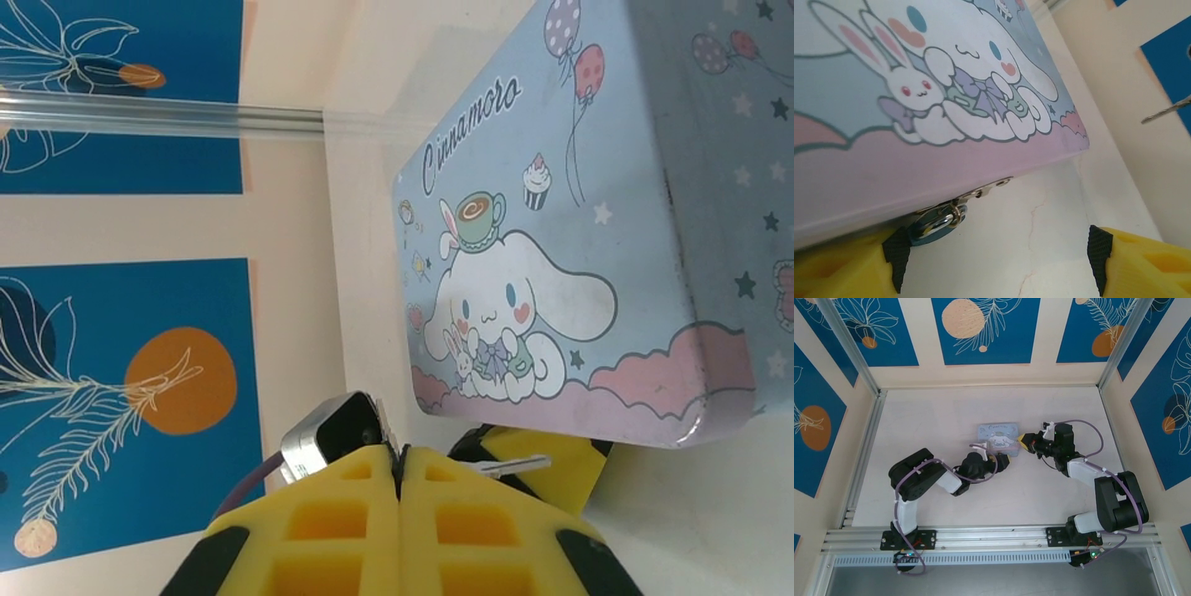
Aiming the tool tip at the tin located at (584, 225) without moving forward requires 2.1 inches to the right and 1.1 inches up.
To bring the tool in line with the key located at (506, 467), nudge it right.
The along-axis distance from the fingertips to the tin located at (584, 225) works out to 2.6 inches.
